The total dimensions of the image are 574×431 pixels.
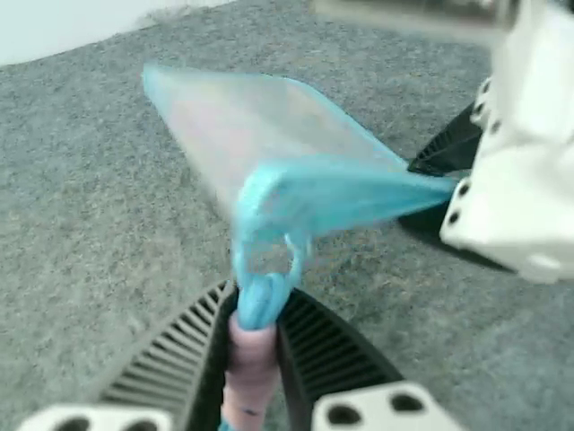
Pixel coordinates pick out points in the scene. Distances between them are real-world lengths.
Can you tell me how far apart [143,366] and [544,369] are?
182 millimetres

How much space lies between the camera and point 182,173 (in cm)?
23.6

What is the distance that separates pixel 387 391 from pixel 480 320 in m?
0.140

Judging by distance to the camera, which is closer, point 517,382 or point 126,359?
point 126,359

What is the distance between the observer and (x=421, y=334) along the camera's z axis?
188mm

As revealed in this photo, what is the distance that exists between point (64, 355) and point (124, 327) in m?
0.030

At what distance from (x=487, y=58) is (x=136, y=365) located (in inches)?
9.96

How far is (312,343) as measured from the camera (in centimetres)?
9.3

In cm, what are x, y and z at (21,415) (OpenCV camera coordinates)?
(-11.7, 9.1, 18.3)

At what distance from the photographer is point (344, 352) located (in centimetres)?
9.0

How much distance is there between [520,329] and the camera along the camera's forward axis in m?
0.190

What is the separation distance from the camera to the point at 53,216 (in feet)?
0.749

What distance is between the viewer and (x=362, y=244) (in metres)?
0.204

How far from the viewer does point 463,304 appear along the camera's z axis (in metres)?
0.194

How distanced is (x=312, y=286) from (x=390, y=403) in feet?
0.401

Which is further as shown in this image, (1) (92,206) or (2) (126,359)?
(1) (92,206)

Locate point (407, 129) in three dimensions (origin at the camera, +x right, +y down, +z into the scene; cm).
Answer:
(7.2, -4.7, 23.0)

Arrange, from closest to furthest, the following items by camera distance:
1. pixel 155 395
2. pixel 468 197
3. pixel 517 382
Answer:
pixel 155 395 → pixel 468 197 → pixel 517 382

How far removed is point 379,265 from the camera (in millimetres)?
200

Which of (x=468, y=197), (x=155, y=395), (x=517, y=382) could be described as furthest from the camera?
(x=517, y=382)

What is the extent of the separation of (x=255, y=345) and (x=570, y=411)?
16.3cm

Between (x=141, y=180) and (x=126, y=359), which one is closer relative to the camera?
(x=126, y=359)

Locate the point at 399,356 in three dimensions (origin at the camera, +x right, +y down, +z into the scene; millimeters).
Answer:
(54, 65, 185)
